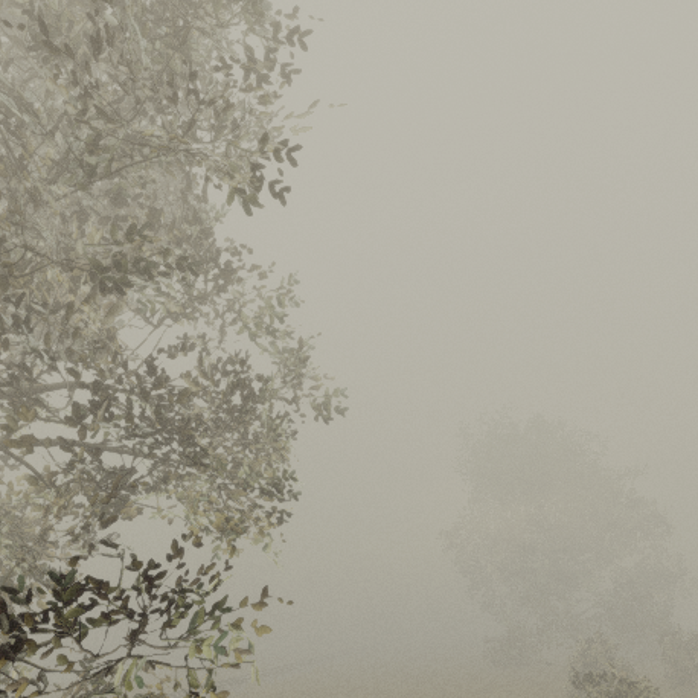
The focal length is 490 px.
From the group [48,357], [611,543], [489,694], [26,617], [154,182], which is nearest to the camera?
[26,617]

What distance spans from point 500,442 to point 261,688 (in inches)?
1037

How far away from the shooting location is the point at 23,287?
7.08m

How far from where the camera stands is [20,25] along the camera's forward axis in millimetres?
4730

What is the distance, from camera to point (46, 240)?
7.08m

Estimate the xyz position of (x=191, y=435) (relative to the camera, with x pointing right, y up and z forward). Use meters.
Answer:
(-2.48, -1.37, 7.28)

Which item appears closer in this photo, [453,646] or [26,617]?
[26,617]

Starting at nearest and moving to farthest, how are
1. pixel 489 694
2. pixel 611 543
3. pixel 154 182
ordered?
pixel 154 182, pixel 489 694, pixel 611 543

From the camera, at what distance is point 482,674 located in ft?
114

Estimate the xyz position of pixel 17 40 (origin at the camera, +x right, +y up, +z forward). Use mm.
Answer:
(-4759, 4366, 6831)

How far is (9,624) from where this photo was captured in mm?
3778

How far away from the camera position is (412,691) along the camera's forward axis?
94.5ft

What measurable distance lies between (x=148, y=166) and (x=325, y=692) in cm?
3381

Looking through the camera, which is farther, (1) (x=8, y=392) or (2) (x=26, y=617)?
(1) (x=8, y=392)

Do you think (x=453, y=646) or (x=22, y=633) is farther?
(x=453, y=646)
